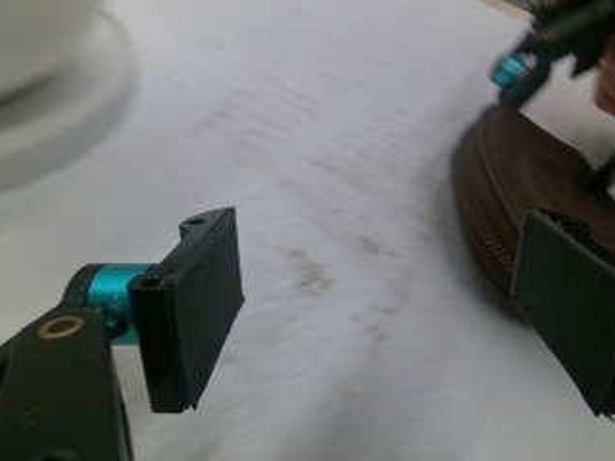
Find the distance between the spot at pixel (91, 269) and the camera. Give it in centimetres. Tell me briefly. Depth: 8.4 cm.
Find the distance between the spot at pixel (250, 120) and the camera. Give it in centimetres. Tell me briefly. Depth: 21.1 cm.
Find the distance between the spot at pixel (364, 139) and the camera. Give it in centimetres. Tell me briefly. Depth: 22.1 cm.
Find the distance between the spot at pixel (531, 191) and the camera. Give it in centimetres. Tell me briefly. Depth: 17.3 cm.
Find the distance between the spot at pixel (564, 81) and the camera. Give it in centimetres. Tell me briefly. Depth: 33.4 cm.
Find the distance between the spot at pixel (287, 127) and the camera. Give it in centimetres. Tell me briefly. Depth: 21.3 cm.
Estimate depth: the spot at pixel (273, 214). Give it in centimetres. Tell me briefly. The depth is 17.4 cm.
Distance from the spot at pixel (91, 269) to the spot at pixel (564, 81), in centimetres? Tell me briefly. They're about 38.3 cm apart.
